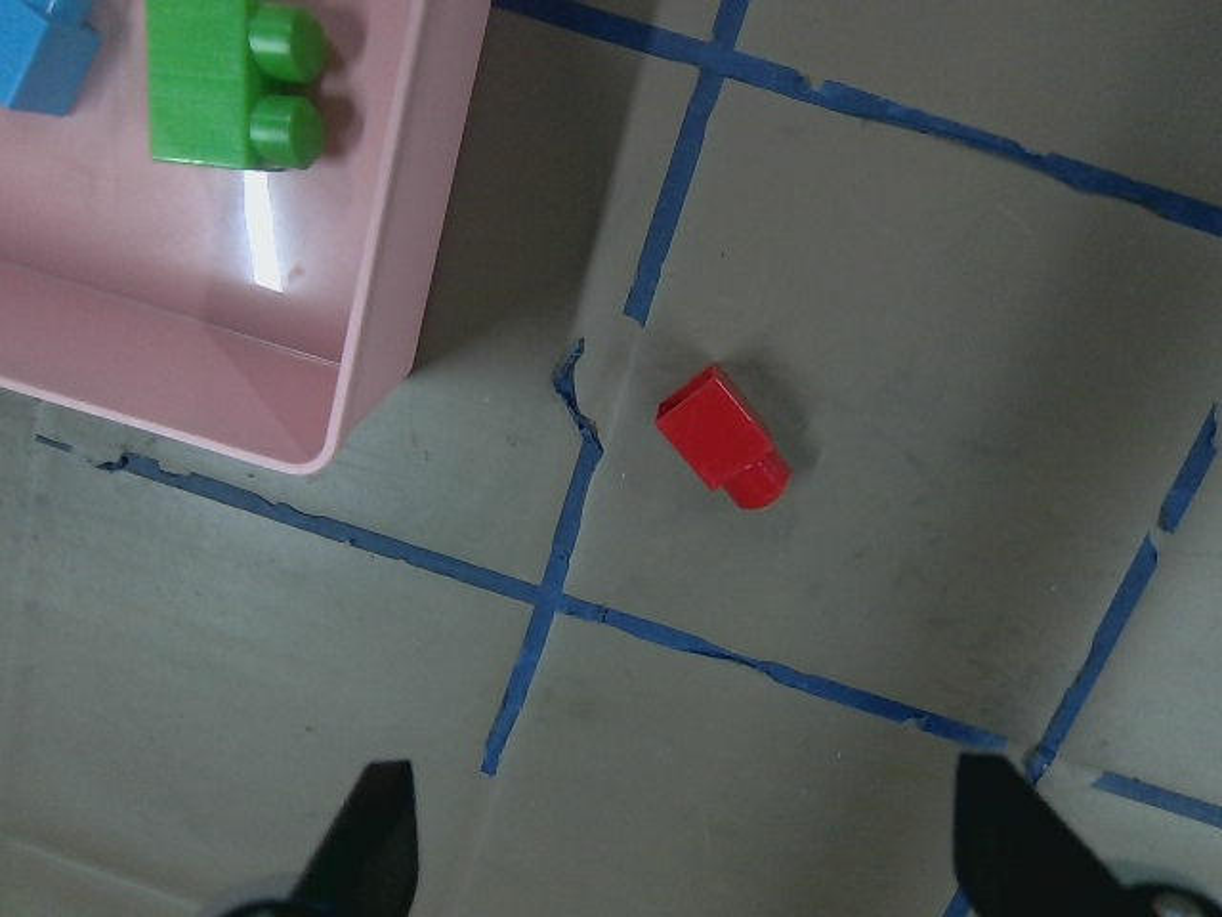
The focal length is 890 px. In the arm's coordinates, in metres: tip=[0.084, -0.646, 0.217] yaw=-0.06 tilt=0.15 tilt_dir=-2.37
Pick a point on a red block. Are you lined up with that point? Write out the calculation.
Red block: at (707, 419)
Going straight down, the gripper lands at: (695, 474)
Offset right in the picture ≈ 0.005 m
Offset up in the picture ≈ 0.030 m
Picture right, in the arm's axes = (cos(yaw), sin(yaw)) = (cos(-0.06), sin(-0.06)) = (0.998, -0.060)
Picture up, in the arm's axes = (-sin(yaw), cos(yaw)) = (0.060, 0.998)
Move = offset right × picture right + offset up × picture up = 0.005 × (0.998, -0.060) + 0.030 × (0.060, 0.998) = (0.007, 0.030) m
New position = tip + move = (0.084, -0.646) + (0.007, 0.030) = (0.091, -0.616) m
Distance to move = √(0.007² + 0.030²) = 0.031 m
Lined up (within 0.02 m)? 0.031 ≥ 0.02, so no
